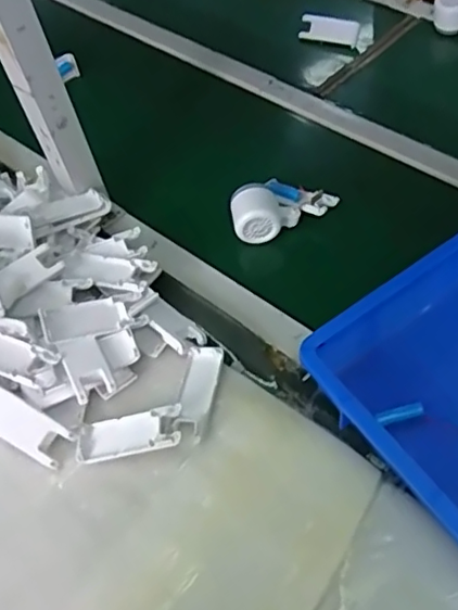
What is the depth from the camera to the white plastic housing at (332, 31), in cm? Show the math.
Opposite edges: (299, 31), (357, 40)
Physical size across the view ≈ 10.3 cm
Size in the image = √((357 − 299)² + (40 − 31)²) = 59 px
Focal length ≈ 620 px
Depth = focal length × physical size ÷ size in the image = 620 × 10.3 ÷ 59 = 108.2 cm
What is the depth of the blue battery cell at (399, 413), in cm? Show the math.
Opposite edges: (376, 421), (423, 407)
Physical size across the view ≈ 4.7 cm
Size in the image = √((423 − 376)² + (421 − 407)²) = 49 px
Depth = focal length × physical size ÷ size in the image = 620 × 4.7 ÷ 49 = 59.5 cm
